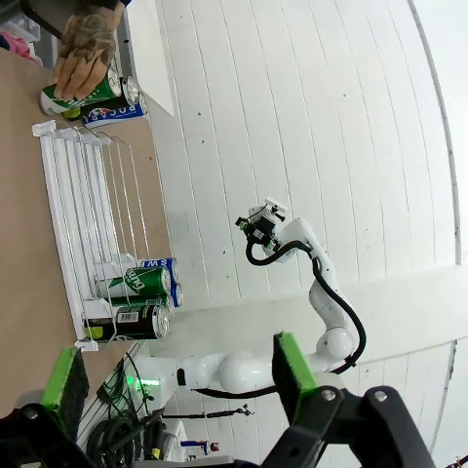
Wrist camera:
Can you estimate how wide the green can at [138, 282] actually is? A rough figure will do.
5cm
How long would the green can at [138, 282] be if I held it up to a ruler? A rough figure will do.
14cm
